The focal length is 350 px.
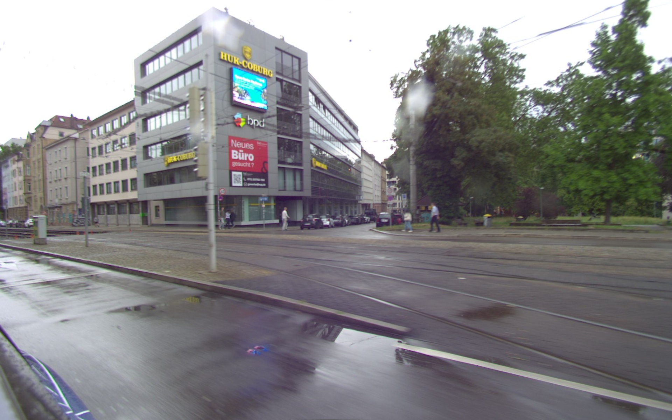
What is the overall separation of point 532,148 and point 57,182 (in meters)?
75.5

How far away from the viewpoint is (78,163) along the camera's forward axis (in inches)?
2354

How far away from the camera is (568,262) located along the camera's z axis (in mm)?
10508

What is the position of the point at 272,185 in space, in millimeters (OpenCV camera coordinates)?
(-5892, -2272, 35488)

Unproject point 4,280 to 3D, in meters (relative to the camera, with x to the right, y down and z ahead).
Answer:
(-9.02, 1.93, 9.64)

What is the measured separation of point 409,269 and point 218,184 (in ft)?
80.8

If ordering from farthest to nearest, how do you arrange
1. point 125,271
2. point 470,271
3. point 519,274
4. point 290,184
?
point 290,184
point 125,271
point 470,271
point 519,274

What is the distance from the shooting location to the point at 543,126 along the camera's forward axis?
33.4 m

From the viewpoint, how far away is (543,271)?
8.82 metres

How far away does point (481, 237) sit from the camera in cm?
1940

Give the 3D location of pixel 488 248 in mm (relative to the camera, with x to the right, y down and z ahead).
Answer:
(6328, 1555, 14013)

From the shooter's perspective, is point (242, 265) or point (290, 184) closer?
point (242, 265)

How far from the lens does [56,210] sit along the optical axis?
6459 centimetres

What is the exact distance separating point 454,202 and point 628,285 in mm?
21030

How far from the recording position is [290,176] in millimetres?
38421

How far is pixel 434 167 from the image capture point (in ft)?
88.0

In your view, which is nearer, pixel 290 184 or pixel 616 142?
pixel 616 142

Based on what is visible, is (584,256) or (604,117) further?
(604,117)

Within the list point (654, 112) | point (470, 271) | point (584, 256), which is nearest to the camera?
point (470, 271)

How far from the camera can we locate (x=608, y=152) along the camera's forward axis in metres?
20.4

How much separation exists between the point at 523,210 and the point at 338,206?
1089 inches

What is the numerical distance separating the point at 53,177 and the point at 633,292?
3270 inches

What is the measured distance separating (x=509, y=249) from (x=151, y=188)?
37.3m
